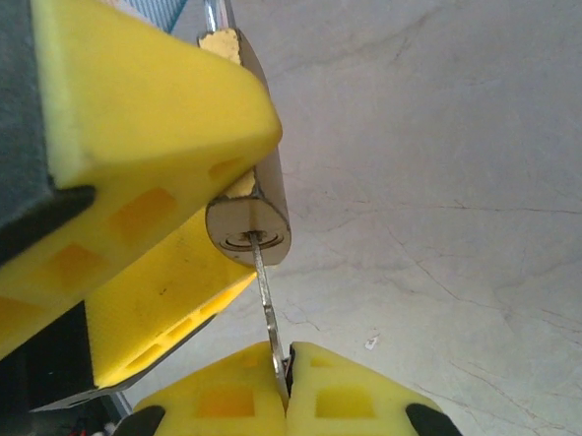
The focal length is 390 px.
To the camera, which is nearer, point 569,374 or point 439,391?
point 569,374

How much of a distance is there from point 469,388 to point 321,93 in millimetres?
240

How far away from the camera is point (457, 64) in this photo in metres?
0.250

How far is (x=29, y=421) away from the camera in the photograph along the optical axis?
3.66 inches

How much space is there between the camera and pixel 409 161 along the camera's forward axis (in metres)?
0.249

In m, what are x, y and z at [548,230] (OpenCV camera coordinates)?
(0.123, 0.006, 0.188)

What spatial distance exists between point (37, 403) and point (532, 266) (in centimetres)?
20.2

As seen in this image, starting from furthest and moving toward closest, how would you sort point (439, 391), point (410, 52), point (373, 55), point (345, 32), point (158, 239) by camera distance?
point (345, 32)
point (373, 55)
point (410, 52)
point (439, 391)
point (158, 239)

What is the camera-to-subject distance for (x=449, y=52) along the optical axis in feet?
0.843

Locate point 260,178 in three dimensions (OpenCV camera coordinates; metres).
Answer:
(-0.006, -0.007, 0.071)

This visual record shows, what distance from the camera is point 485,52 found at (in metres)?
0.240

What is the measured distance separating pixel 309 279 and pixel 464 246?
0.102 m

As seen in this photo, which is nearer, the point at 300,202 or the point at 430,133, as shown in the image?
the point at 430,133

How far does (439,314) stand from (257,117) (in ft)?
0.579

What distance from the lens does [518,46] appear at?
0.228 metres

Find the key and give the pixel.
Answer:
(266, 295)

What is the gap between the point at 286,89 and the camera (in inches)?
14.09

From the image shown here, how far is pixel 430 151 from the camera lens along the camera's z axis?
0.241m
